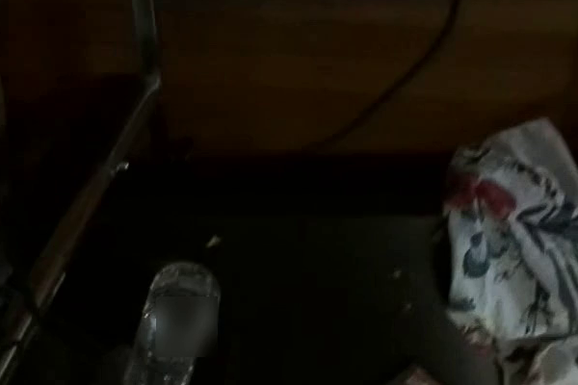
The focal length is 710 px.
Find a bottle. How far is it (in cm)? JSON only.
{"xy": [176, 329], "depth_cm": 63.1}
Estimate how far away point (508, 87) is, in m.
0.99
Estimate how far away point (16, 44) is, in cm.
99.6
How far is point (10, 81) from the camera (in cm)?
102.3
